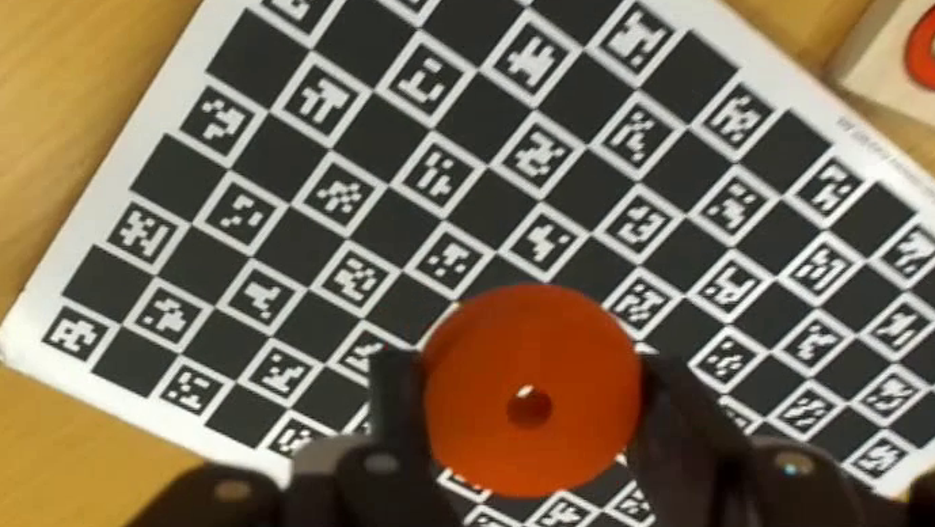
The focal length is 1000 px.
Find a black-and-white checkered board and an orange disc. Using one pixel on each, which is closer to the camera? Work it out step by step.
Black-and-white checkered board: at (468, 109), depth ~ 26.8 cm
Orange disc: at (528, 357), depth ~ 15.7 cm
Comparison: 15.7 < 26.8
Answer: orange disc
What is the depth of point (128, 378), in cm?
30.5
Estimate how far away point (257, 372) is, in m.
0.307
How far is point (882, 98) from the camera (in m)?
0.270
